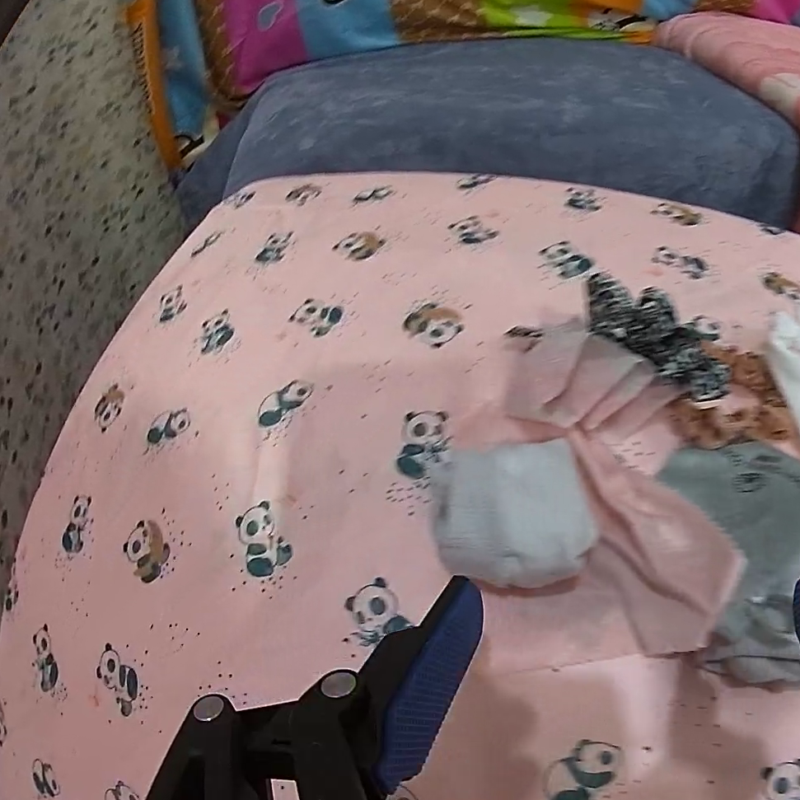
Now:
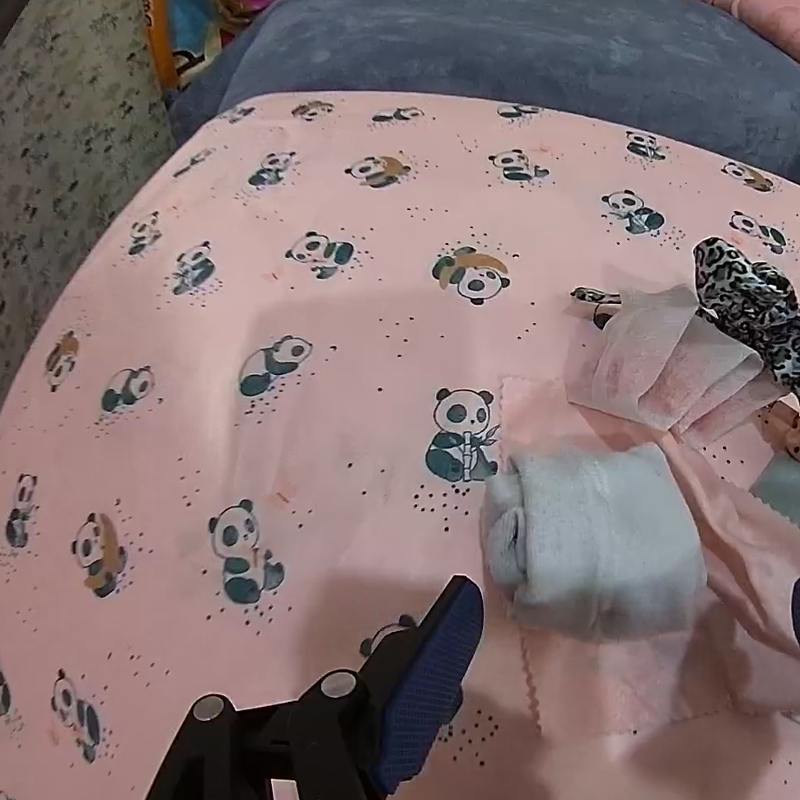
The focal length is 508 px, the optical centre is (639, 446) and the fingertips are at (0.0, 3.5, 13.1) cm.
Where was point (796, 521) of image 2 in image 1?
[690, 496]
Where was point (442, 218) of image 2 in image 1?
[411, 281]
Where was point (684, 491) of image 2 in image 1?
[582, 473]
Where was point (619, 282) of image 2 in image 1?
[549, 319]
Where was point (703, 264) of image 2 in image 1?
[588, 294]
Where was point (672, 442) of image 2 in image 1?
[579, 437]
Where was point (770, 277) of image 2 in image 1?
[657, 298]
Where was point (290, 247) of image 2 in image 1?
[293, 313]
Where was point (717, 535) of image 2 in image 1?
[609, 505]
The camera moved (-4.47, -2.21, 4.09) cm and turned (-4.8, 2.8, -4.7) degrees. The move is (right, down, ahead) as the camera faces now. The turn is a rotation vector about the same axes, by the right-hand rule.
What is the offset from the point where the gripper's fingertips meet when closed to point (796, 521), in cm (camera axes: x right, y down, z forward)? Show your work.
Match in image 1: (690, 496)
Lens distortion: small
With the camera's turn undone = (690, 496) rotated by (4.8, -2.8, 4.7) degrees = (662, 456)
Parallax in x = 662 − 796 = -134 px
Pixels from centre = 662 − 639 = 23 px
Depth = (focal length × move right − pixels from centre × move ahead) / parallax = (508 × (-4.47) − 23 × 4.09) / (-134) = (-2270.76 − 94.07) / (-134) = -2364.83 / (-134) = 17.6 cm
Right of the camera ≈ 5.7 cm
Down from the camera ≈ 2.7 cm
Offset = (right, down, depth) − fingertips = (5.7, 2.7, 17.6) − (0.0, 3.5, 13.1) = (5.7, -0.8, 4.5) cm
Is that point where the fingertips would close? no
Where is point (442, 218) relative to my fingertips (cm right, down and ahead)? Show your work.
Match in image 1: (411, 281)
Lens distortion: too large to triangulate
Depth by eye ≈ 20.8 cm
Right of the camera ≈ -9.2 cm
Down from the camera ≈ -10.7 cm
Offset = (right, down, depth) − fingertips = (-9.2, -10.7, 20.8) − (0.0, 3.5, 13.1) = (-9.2, -14.2, 7.7) cm
Is that point where the fingertips would close? no
